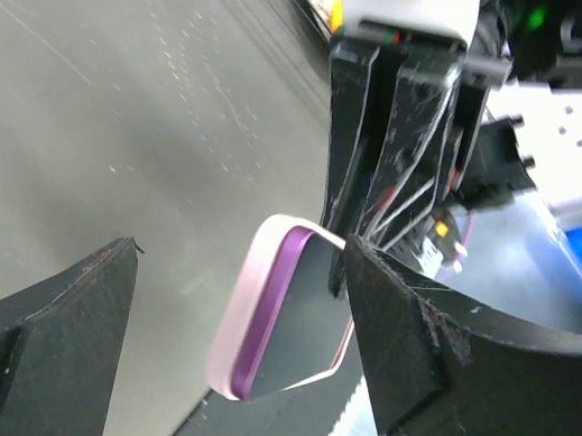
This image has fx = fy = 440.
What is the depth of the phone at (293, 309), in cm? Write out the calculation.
Actual size ≈ 7.3 cm
Opposite edges: (261, 397), (323, 229)
Size in the image = sqrt((323 - 261)^2 + (397 - 229)^2) = 179 px
Distance = focal length * actual size / size in the image = 440 * 7.3 / 179 = 17.9 cm
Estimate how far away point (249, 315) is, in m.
0.163
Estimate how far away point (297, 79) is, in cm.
52.3
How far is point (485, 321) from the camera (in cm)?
7.7
